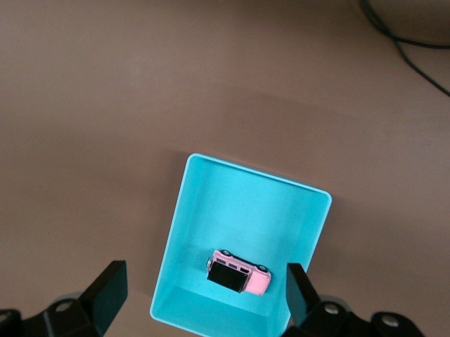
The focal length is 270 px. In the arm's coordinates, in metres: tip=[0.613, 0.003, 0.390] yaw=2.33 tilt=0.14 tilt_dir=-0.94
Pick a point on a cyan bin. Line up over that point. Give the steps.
Cyan bin: pixel (242, 193)
Going straight down, the gripper lands at: (246, 181)
Offset right in the image ≈ -0.007 m
Offset up in the image ≈ -0.024 m
Image right, in the arm's axes = (cos(yaw), sin(yaw)) = (cos(2.33), sin(2.33)) = (-0.688, 0.725)
Image up, in the arm's axes = (-sin(yaw), cos(yaw)) = (-0.725, -0.688)
Move = offset right · image right + offset up · image up = -0.007 · (-0.688, 0.725) + (-0.024) · (-0.725, -0.688) = (0.022, 0.011) m
Goal = tip + move = (0.613, 0.003) + (0.022, 0.011) = (0.635, 0.014) m
Distance to move = √(0.022² + 0.011²) = 0.025 m
Lined up before moving (within 0.02 m)? 0.025 ≥ 0.02, so no
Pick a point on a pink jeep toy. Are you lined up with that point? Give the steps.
Pink jeep toy: pixel (239, 273)
Going straight down, the gripper lands at: (246, 181)
Offset right in the image ≈ -0.012 m
Offset up in the image ≈ -0.167 m
Image right, in the arm's axes = (cos(yaw), sin(yaw)) = (cos(2.33), sin(2.33)) = (-0.688, 0.725)
Image up, in the arm's axes = (-sin(yaw), cos(yaw)) = (-0.725, -0.688)
Move = offset right · image right + offset up · image up = -0.012 · (-0.688, 0.725) + (-0.167) · (-0.725, -0.688) = (0.129, 0.106) m
Goal = tip + move = (0.613, 0.003) + (0.129, 0.106) = (0.742, 0.109) m
Distance to move = √(0.129² + 0.106²) = 0.167 m
Lined up (within 0.02 m)? 0.167 ≥ 0.02, so no
